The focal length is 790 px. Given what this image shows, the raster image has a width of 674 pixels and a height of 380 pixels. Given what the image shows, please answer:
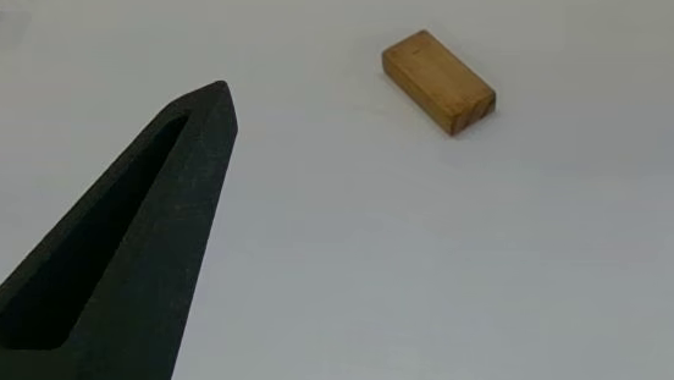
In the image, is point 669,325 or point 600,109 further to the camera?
point 600,109

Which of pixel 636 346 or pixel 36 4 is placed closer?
pixel 636 346

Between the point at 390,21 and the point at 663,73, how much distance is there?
15.6 cm

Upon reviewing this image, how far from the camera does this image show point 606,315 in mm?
319

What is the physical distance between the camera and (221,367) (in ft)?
1.076

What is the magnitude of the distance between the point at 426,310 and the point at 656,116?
160mm

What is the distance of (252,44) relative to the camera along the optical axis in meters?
0.447

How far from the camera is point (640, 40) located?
415 mm

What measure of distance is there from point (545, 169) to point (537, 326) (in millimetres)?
84

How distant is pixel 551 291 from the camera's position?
329mm

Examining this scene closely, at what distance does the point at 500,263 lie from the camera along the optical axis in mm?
341

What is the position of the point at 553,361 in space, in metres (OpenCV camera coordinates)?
(0.087, 0.069, 0.310)

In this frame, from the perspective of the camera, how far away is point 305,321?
33.6cm

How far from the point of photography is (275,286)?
348mm

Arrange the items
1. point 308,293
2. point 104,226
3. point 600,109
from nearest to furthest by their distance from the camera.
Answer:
point 104,226 → point 308,293 → point 600,109

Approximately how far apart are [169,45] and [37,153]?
9.1 cm

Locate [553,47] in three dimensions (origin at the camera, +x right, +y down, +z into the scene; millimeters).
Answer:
(121, -79, 420)

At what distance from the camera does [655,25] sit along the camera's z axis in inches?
16.63

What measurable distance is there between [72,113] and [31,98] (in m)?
0.027

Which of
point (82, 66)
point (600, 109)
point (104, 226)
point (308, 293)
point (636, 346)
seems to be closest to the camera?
point (104, 226)

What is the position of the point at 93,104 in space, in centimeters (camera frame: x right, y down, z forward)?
(-12.3, -4.5, 43.0)

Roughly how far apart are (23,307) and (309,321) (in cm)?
25.1

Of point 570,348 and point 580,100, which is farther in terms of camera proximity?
point 580,100
